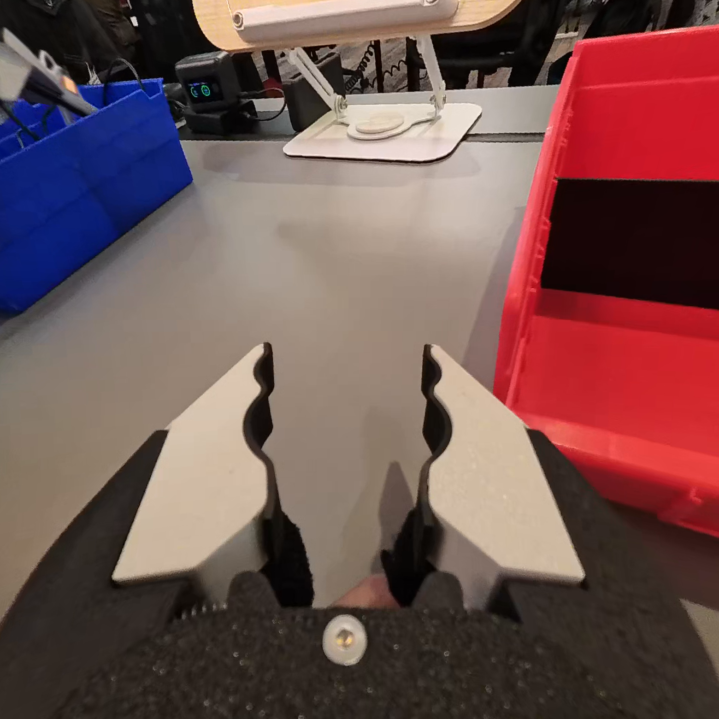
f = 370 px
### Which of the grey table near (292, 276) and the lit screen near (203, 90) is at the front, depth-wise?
grey table

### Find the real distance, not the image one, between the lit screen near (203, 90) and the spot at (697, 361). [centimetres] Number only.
67.9

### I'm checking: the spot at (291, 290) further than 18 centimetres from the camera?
Yes.

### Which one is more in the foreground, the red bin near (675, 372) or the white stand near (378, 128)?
red bin

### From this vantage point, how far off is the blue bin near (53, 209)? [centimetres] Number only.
34.7

